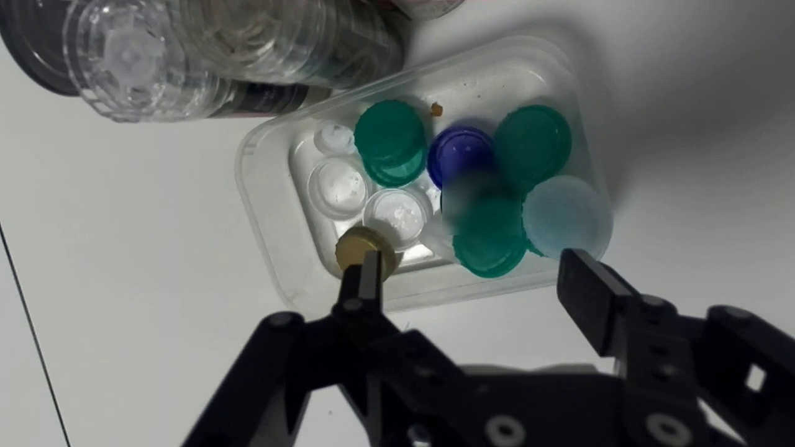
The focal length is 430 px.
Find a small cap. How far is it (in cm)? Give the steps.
Location: (534, 132)
Edge pixels: (500, 165), (566, 122)
Span in the image = sqrt((566 - 500)^2 + (165 - 122)^2) = 79 px
Actual span ≈ 3.9 cm
Depth = focal length * actual span / span in the image = 430 * 3.9 / 79 = 21.2 cm
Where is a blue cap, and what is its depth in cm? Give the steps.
Location: (462, 153)
Edge pixels: (427, 165), (491, 138)
Span in the image = sqrt((491 - 427)^2 + (165 - 138)^2) = 69 px
Actual span ≈ 3.8 cm
Depth = focal length * actual span / span in the image = 430 * 3.8 / 69 = 23.7 cm
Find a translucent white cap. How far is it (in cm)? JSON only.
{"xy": [567, 215], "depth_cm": 19.3}
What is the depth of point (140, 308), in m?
0.348
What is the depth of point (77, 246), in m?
0.351
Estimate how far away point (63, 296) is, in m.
0.370
